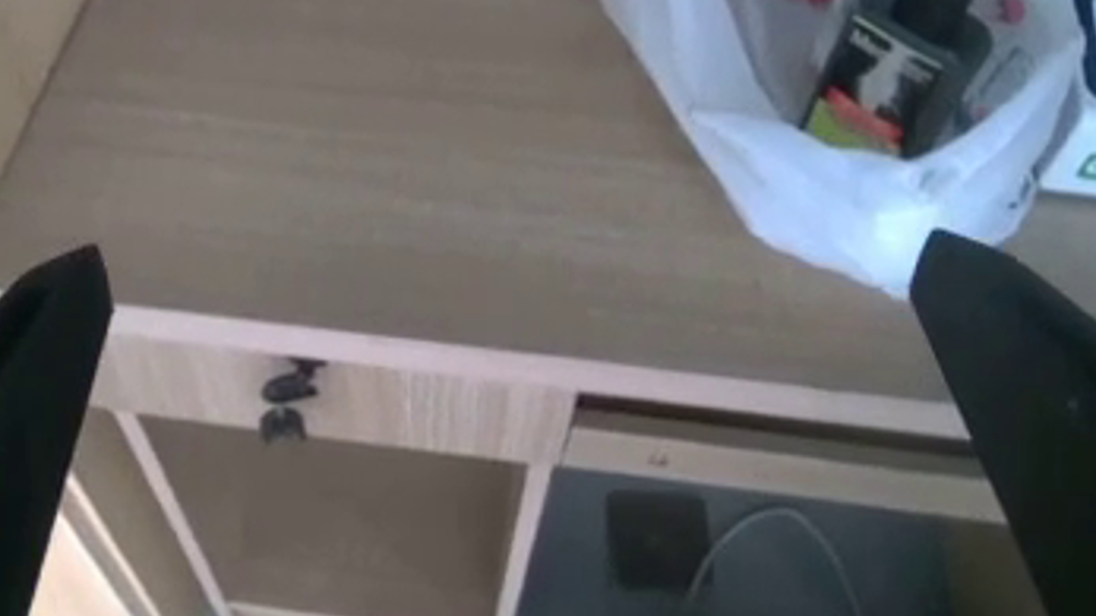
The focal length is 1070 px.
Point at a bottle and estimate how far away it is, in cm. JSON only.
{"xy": [911, 45], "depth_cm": 46.9}
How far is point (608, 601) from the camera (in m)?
1.097
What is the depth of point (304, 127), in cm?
55.7
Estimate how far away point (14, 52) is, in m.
0.534
